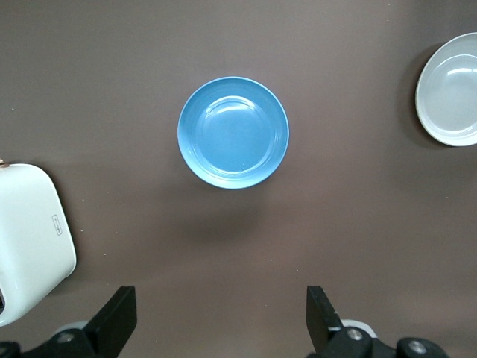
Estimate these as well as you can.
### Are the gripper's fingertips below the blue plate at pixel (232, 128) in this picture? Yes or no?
yes

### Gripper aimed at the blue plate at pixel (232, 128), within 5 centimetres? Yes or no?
no

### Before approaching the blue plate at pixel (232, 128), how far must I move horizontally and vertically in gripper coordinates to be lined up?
left: 0.5 centimetres and up: 12.8 centimetres

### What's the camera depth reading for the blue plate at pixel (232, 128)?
53.3 centimetres

